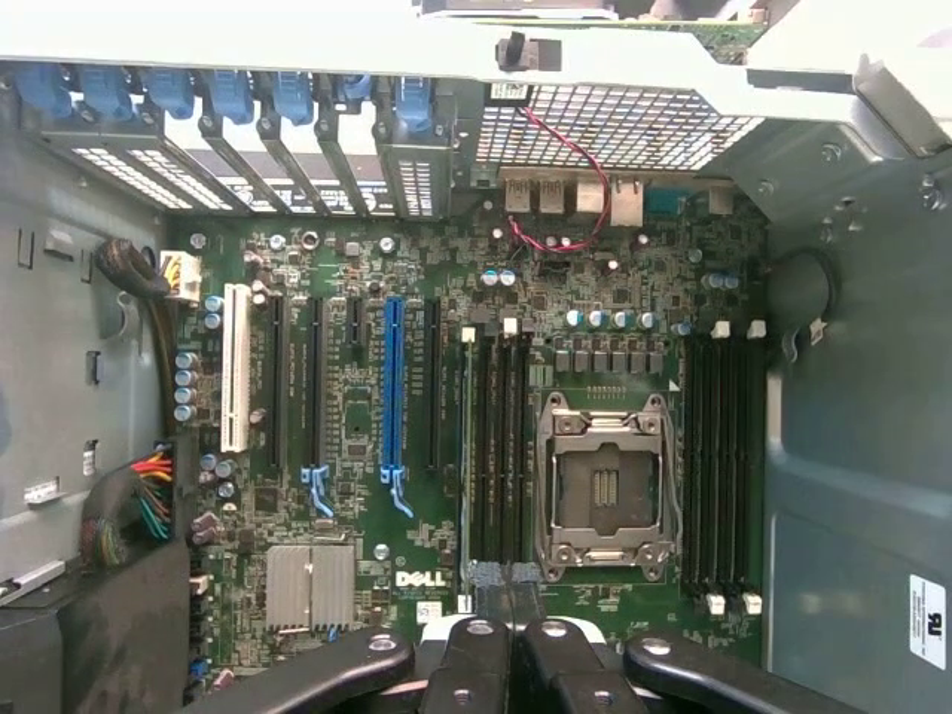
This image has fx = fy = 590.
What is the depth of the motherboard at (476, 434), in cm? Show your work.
True span ≈ 30.5 cm
Edge pixels: (200, 443), (755, 425)
Apparent span = √((755 − 200)² + (443 − 425)²) = 555 px
Distance = focal length × true span / apparent span = 590 × 30.5 / 555 = 32.4 cm
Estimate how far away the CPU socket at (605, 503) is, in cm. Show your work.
True span ≈ 8.5 cm
Edge pixels: (605, 411), (605, 565)
Apparent span = 565 − 411 = 154 px
Distance = focal length × true span / apparent span = 590 × 8.5 / 154 = 32.6 cm
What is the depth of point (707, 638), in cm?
32.9
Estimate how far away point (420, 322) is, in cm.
32.1
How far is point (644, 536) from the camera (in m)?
0.322
